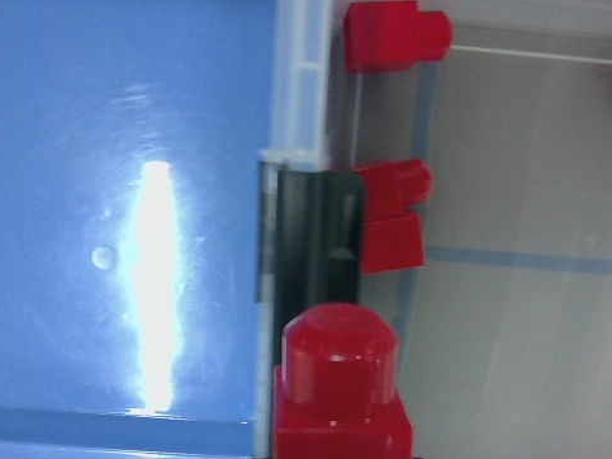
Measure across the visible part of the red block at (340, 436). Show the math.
Real size ≈ 3.0 cm
Edges: (275, 436), (411, 436)
Apparent size = 411 − 275 = 136 px
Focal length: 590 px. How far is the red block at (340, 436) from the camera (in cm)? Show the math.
Distance = focal length × real size / apparent size = 590 × 3.0 / 136 = 13.0 cm
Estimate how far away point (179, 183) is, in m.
0.359
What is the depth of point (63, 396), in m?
0.396
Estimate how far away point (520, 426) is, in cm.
40.6
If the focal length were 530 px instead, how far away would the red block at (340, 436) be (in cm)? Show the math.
Distance = focal length × real size / apparent size = 530 × 3.0 / 136 = 11.7 cm
